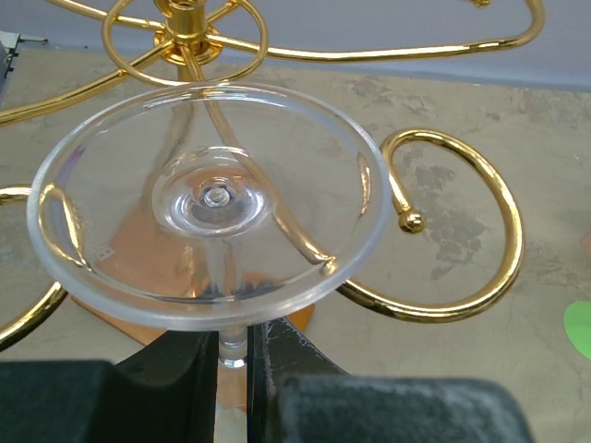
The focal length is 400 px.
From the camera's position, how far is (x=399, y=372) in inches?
16.47

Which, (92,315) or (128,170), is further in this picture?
(92,315)

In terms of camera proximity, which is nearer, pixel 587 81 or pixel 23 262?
pixel 23 262

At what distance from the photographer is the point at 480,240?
521 millimetres

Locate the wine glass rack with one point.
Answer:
(186,28)

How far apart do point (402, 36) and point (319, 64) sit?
0.132 m

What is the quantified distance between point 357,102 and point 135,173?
20.19 inches

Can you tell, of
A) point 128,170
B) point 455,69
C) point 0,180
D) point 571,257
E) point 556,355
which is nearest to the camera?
point 128,170

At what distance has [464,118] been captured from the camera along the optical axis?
0.625 meters

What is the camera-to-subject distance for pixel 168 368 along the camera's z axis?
0.244ft

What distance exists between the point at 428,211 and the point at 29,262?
0.473 m

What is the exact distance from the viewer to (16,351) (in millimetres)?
352

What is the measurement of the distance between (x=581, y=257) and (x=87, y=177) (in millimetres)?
607

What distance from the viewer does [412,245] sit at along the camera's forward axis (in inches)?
19.50

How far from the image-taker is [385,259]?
479 millimetres

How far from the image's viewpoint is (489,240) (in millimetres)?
524

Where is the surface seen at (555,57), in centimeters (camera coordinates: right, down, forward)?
(43.0, -27.2, 68.8)

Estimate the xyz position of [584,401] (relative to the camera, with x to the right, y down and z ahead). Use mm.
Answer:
(311, 194, 445)
